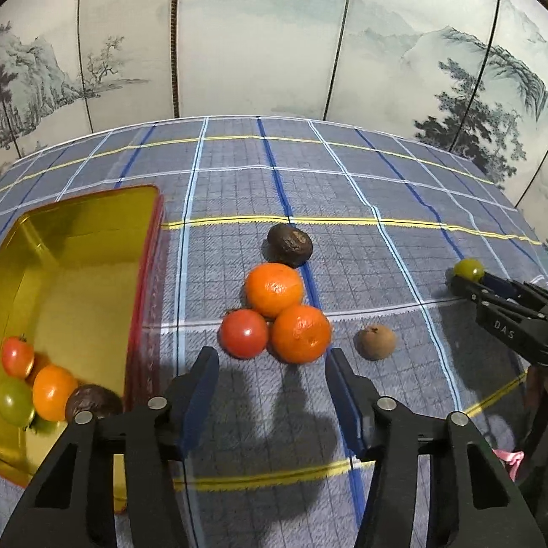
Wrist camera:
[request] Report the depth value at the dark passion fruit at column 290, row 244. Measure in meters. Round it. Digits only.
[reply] 0.20
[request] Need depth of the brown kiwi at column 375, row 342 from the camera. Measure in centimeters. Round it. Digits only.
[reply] 16
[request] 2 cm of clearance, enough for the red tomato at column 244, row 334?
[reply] no
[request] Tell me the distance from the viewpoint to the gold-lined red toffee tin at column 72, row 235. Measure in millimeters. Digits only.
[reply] 214
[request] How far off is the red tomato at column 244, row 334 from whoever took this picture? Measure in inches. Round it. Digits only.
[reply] 6
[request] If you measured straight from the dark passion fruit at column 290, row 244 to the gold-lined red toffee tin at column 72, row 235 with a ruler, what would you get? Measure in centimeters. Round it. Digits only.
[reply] 23
